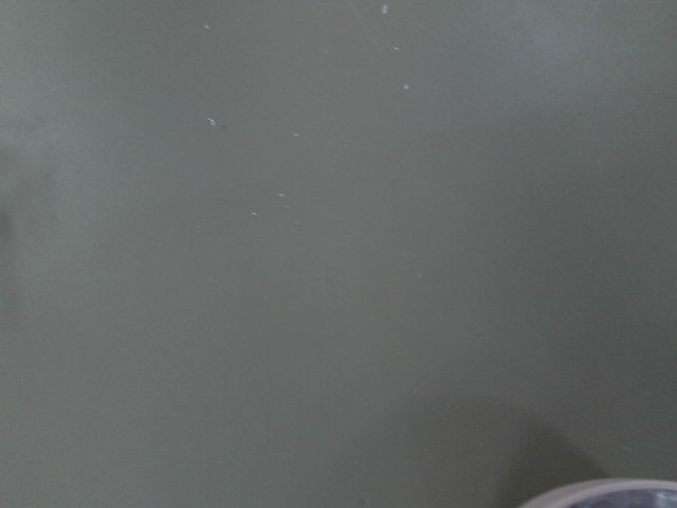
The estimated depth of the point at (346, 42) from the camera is 395mm.
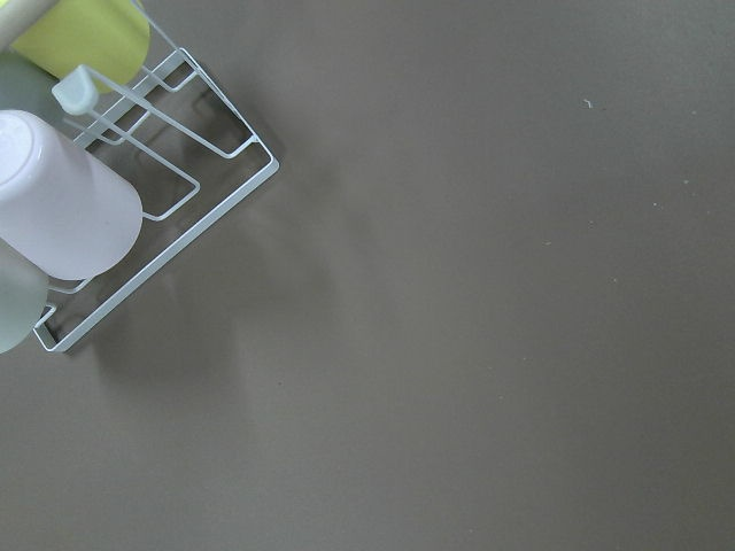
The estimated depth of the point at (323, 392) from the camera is 379mm.
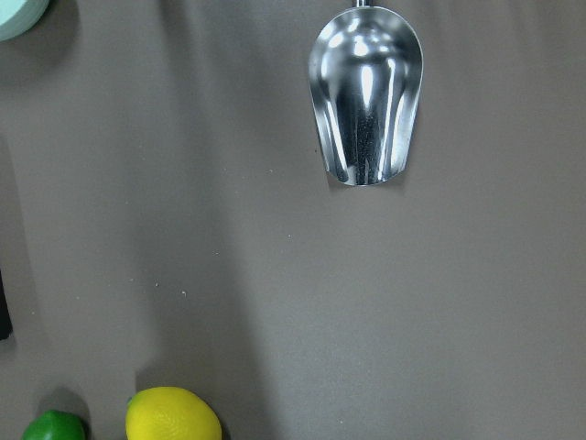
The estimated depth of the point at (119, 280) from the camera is 404mm.
